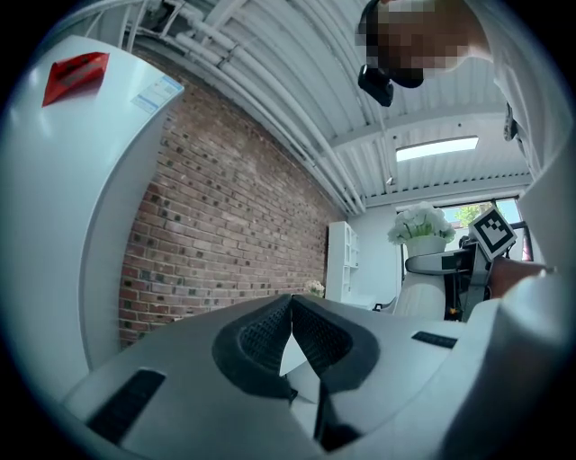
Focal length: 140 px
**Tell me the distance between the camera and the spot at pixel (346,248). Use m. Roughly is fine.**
1.9

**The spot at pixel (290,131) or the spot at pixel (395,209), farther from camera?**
spot at pixel (395,209)

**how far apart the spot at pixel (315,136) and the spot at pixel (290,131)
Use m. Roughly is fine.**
0.3

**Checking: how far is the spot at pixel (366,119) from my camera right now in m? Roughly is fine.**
1.3

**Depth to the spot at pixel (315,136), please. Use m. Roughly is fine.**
1.3

